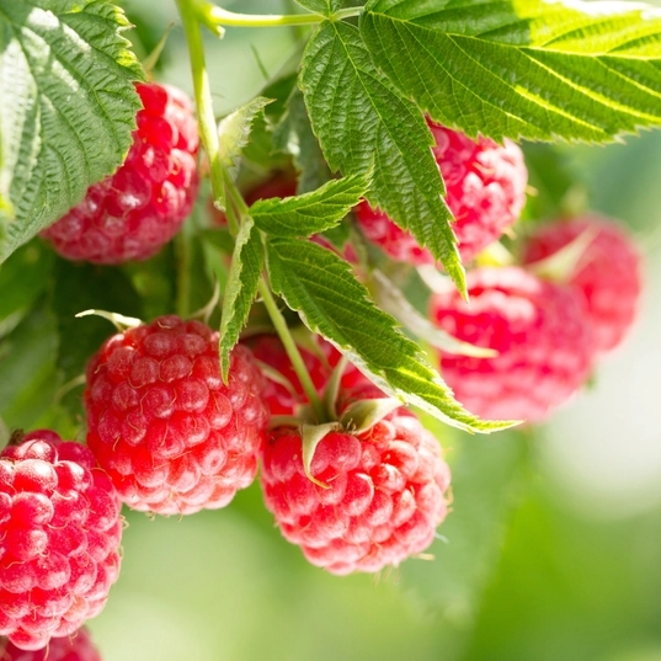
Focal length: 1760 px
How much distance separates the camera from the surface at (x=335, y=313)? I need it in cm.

18.2

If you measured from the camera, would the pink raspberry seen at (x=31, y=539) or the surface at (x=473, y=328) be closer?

pink raspberry seen at (x=31, y=539)

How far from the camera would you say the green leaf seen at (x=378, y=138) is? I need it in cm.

18.8

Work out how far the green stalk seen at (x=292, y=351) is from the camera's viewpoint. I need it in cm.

18.9

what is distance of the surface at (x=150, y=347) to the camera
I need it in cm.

18.6

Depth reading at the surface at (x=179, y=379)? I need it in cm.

18.4

